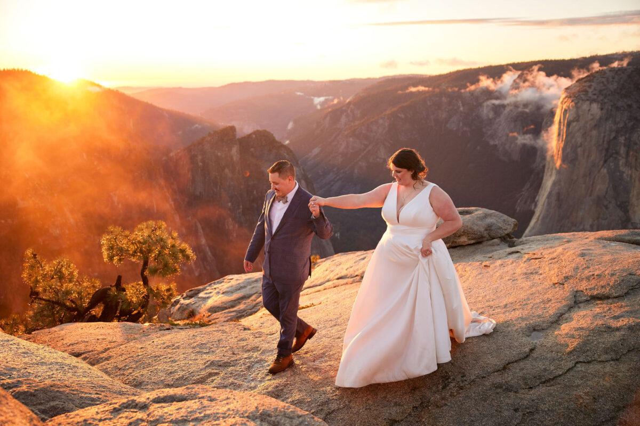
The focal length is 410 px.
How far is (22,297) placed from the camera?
31.7 meters

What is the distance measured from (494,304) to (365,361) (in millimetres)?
3203

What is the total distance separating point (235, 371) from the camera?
582cm

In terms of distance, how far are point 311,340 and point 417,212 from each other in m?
3.00

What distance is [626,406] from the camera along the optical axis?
13.8 feet

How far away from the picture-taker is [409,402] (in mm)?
4555

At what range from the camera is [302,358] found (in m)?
5.92

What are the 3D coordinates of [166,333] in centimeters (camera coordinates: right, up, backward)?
(-312, -244, -830)

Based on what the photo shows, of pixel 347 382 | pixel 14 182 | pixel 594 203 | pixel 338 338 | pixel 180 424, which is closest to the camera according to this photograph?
pixel 180 424

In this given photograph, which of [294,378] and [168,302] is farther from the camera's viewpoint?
[168,302]

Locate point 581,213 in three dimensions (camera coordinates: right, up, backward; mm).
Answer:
(26699, -27, -41781)

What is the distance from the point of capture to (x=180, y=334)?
7875 millimetres

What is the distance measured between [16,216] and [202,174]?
63.2ft

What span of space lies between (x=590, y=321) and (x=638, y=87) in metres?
50.9

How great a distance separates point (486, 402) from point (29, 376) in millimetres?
5020

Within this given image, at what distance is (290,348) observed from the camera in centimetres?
561

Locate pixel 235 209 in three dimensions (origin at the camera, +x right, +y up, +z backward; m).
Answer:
(-10.13, 0.42, -48.94)

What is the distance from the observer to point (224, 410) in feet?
11.9

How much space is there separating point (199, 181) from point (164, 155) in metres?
7.92

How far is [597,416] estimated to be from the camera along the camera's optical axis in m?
4.13

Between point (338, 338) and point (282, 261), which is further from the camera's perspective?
point (338, 338)

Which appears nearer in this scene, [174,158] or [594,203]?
[594,203]

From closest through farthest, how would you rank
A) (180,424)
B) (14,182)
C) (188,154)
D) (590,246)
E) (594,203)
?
(180,424)
(590,246)
(14,182)
(594,203)
(188,154)
